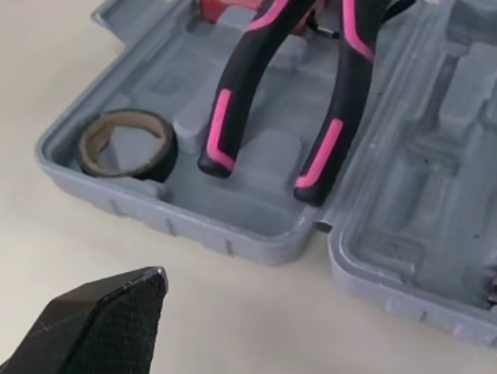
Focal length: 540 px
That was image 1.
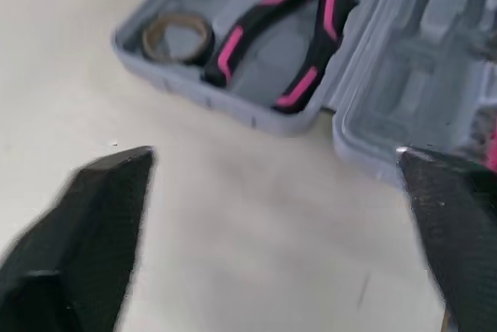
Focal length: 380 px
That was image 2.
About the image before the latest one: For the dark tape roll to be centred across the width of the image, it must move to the right.
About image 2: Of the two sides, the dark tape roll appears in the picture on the left.
